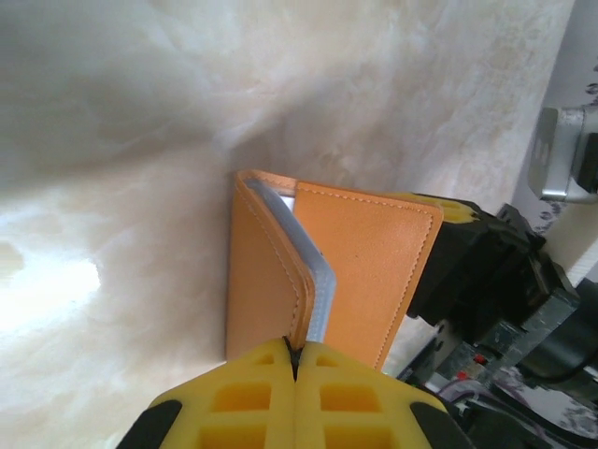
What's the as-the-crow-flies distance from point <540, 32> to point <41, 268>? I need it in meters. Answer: roughly 0.462 meters
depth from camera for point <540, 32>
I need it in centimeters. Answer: roughly 36.5 centimeters
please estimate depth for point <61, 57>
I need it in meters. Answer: roughly 0.095 meters
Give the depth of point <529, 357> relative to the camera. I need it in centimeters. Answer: roughly 17.5 centimeters
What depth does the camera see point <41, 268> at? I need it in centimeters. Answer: roughly 10.9 centimeters
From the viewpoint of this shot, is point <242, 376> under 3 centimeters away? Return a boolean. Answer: false
